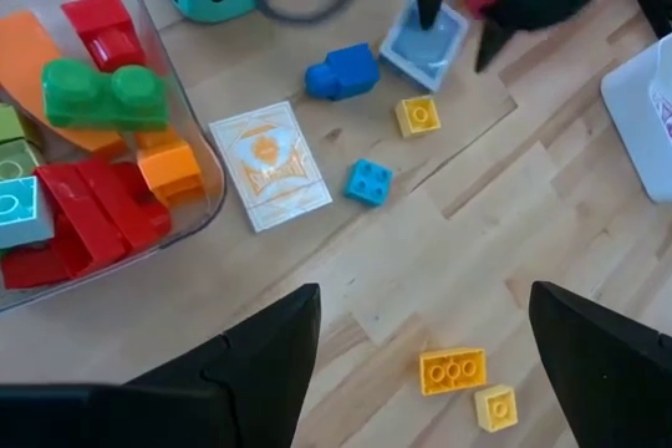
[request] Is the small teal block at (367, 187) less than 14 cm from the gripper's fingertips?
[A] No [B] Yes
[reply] A
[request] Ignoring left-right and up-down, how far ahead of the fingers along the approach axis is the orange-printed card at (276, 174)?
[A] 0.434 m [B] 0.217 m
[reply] B
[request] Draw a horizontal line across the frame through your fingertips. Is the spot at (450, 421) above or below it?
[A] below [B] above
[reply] A
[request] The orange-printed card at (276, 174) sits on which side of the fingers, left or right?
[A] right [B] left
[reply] B
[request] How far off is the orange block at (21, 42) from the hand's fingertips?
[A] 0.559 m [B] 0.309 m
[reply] B
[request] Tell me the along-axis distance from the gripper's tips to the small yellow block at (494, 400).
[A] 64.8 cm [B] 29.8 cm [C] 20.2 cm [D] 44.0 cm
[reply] C
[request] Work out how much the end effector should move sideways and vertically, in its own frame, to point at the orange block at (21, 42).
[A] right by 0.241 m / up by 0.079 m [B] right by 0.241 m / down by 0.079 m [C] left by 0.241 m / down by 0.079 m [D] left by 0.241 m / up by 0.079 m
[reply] D
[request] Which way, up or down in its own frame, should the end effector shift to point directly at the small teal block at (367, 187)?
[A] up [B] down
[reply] B
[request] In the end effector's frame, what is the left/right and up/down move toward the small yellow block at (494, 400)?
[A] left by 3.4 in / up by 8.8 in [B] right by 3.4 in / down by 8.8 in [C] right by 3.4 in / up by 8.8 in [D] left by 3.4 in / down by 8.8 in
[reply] B
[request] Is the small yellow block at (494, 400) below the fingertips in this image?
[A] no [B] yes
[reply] B
